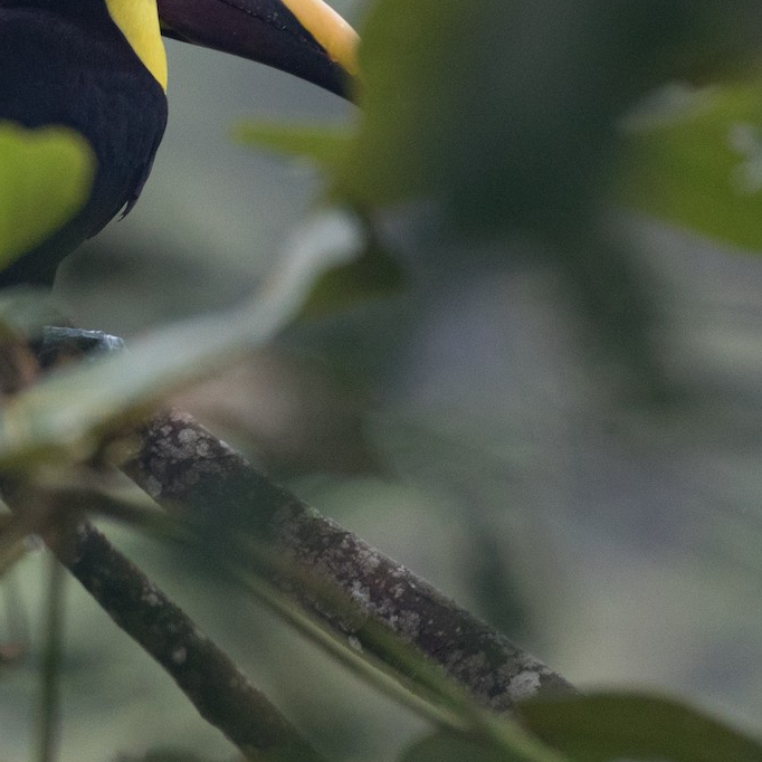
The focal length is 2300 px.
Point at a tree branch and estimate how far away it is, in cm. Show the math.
Pixel: (332, 561)
Endpoints: (142, 440), (569, 689)
Apparent size = √((569 − 142)² + (689 − 440)²) = 494 px
Actual size ≈ 31.4 cm
Depth = focal length × actual size ÷ apparent size = 2300 × 31.4 ÷ 494 = 146.2 cm
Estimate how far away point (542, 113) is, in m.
0.870
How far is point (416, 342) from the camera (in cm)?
89.3
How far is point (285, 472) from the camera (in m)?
0.955
